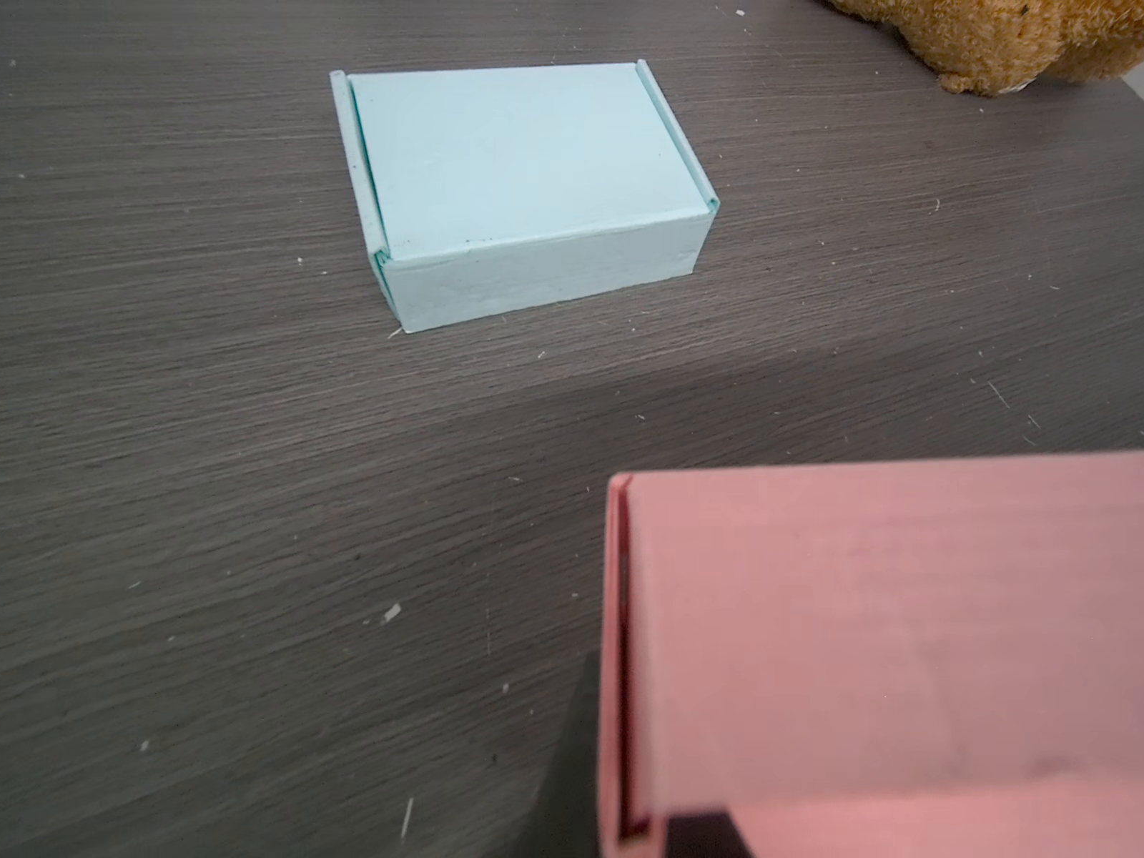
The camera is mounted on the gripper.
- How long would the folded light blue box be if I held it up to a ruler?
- approximately 0.15 m
